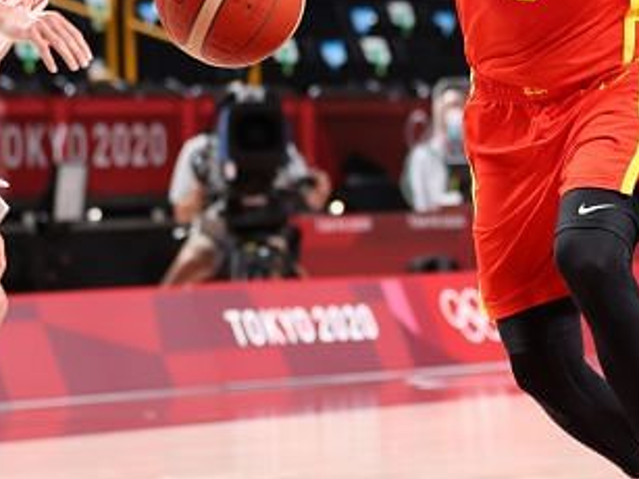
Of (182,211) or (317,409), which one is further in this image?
(182,211)

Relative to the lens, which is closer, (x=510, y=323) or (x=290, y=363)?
(x=510, y=323)

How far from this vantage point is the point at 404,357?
47.4 feet

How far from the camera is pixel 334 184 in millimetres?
18045

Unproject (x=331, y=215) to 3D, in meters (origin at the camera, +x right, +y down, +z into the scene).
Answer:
(0.09, -0.16, 16.94)

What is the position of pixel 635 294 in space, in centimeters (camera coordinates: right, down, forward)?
(75, 13, 582)

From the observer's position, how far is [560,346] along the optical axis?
20.0 ft

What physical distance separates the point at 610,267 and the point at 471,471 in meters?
3.33

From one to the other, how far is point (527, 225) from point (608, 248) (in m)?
0.37

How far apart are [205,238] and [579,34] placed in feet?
29.7

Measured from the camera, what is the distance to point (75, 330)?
1320 centimetres

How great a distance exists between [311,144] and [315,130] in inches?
10.1

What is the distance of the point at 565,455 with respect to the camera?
31.1ft

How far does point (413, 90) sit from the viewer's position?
18761 mm

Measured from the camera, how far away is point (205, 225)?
49.0 feet

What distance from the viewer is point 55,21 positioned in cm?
568

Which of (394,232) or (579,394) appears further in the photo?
(394,232)

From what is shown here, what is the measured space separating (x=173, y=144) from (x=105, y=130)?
550mm

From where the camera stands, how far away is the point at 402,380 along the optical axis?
13.9m

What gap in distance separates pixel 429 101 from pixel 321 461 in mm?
8980

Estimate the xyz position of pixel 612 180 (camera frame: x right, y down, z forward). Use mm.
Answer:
(691, -139, 5802)

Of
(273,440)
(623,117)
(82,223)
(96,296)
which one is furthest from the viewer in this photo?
(82,223)

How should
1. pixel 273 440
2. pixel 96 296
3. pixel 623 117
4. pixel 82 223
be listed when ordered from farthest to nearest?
1. pixel 82 223
2. pixel 96 296
3. pixel 273 440
4. pixel 623 117
